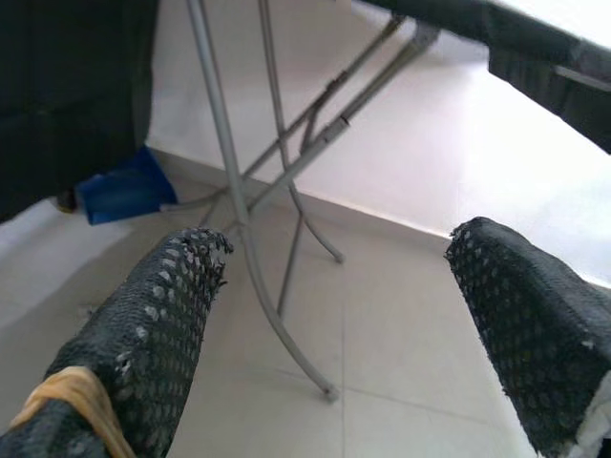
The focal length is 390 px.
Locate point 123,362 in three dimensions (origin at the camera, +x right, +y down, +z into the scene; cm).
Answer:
(-2.8, 2.1, 5.9)

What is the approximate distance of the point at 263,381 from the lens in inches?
32.06

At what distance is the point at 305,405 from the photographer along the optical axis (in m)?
0.80

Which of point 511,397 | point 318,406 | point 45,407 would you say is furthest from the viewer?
point 318,406

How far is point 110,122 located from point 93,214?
237 mm

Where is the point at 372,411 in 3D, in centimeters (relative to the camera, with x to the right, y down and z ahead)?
(14.5, 39.8, 82.9)

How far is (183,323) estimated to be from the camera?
7.4cm

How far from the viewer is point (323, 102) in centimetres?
80.0

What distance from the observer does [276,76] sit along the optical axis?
0.85m

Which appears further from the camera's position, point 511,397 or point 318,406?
point 318,406

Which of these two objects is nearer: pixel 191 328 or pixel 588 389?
pixel 588 389

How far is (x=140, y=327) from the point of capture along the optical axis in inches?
2.44

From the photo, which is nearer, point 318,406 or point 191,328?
point 191,328

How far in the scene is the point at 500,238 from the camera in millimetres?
84

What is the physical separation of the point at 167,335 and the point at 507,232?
0.07 m

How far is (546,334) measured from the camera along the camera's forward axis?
0.211ft

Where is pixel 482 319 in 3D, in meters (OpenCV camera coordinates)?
(0.038, 0.020, 0.084)

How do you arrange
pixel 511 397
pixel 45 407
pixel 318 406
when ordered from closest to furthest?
pixel 45 407
pixel 511 397
pixel 318 406

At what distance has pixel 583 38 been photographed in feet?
0.80

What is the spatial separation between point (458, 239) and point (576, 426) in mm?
47

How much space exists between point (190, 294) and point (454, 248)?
0.07 metres

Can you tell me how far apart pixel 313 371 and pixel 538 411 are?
77.2 centimetres

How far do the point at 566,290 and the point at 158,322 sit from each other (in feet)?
0.23
